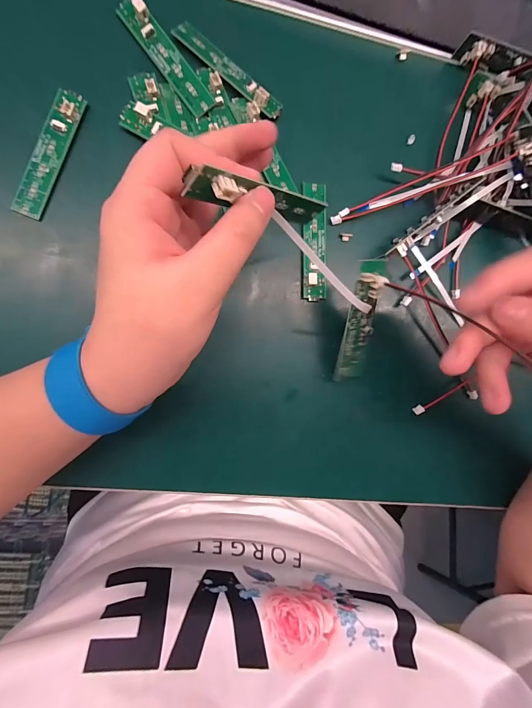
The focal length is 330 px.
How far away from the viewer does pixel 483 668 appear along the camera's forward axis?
178 millimetres

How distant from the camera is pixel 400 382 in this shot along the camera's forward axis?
0.256 meters

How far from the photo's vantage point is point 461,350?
162 mm

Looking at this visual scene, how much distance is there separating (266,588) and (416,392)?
0.561ft

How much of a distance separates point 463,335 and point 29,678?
0.238 m

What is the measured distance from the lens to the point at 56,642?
0.141 metres

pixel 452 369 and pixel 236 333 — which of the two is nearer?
pixel 452 369

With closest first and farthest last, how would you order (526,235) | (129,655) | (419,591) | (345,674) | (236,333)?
(129,655) < (345,674) < (236,333) < (526,235) < (419,591)

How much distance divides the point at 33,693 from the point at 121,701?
1.32 inches

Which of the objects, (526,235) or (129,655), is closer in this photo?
(129,655)

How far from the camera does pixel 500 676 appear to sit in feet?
0.581

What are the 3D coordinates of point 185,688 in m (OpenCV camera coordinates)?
(-0.034, 0.142, 0.140)

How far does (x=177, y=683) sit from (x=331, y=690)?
0.071m

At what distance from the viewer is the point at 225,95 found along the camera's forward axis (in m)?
0.228

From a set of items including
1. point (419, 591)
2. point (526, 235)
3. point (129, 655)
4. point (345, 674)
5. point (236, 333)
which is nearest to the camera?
point (129, 655)

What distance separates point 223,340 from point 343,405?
0.102m

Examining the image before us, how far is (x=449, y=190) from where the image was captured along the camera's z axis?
0.813 ft

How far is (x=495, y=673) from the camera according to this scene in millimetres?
178

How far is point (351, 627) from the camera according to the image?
169 mm

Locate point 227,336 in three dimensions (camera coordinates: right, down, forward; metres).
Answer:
(-0.027, -0.012, 0.231)

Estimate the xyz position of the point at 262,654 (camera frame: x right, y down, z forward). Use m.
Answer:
(-0.001, 0.141, 0.155)

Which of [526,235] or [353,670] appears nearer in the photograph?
[353,670]

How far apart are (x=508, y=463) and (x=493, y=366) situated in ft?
0.492
